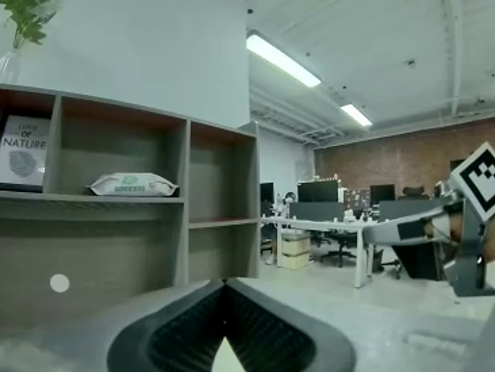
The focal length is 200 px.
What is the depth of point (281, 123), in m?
4.53
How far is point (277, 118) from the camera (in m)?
4.26
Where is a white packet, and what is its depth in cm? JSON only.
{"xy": [133, 183], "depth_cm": 44.8}
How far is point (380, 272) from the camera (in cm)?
231.0
